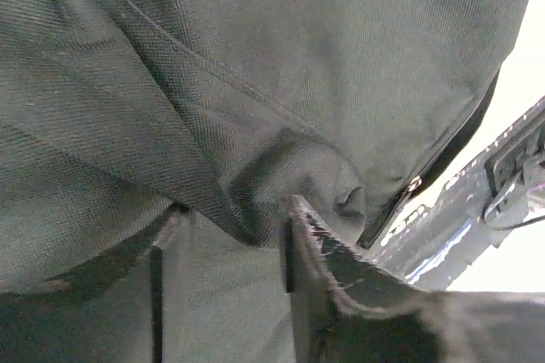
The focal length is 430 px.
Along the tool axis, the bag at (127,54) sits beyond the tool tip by 3.6 cm.
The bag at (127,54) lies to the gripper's left.
